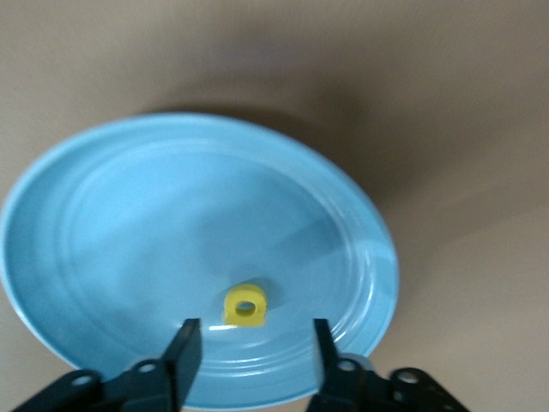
Q1. distance between the yellow rounded letter near (244, 305) and the point at (244, 278)? Answer "none" if you can't see it.
A1. 1.9 centimeters

Q2. i need the depth for the point at (513, 21)
A2. 13.1 centimeters

Q3. What depth would a depth sensor at the camera report for the blue plate near (172, 222)? Answer "none" if you can't see it.
A3. 16.8 centimeters

Q4. How far does the camera sit from the point at (399, 329)?
A4. 21.5 centimeters

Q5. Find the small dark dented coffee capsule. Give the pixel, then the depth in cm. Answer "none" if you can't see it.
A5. none

